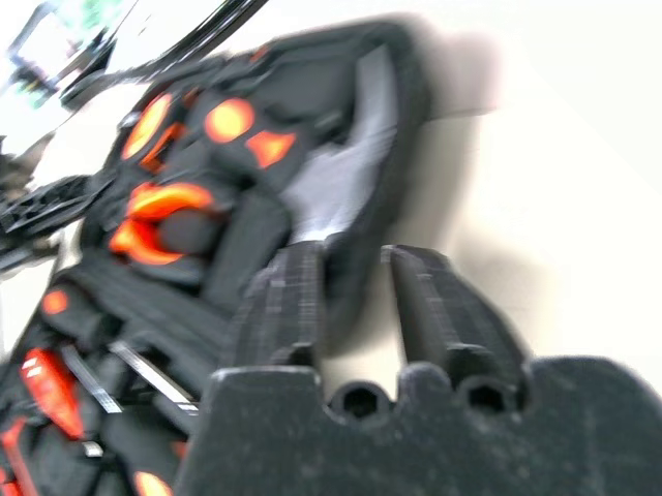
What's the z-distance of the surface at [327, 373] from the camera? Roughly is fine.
about 14 centimeters
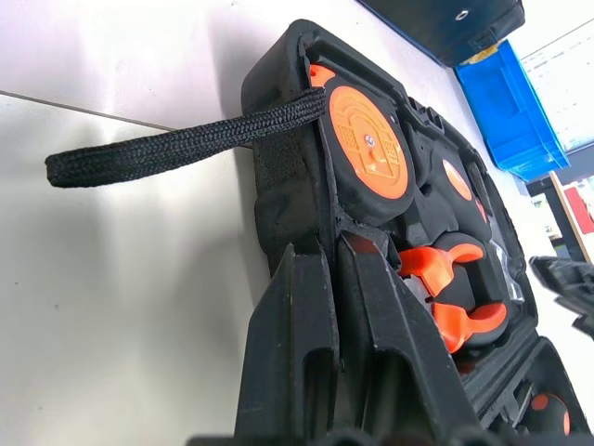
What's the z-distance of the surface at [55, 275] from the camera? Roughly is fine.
about 8 centimeters
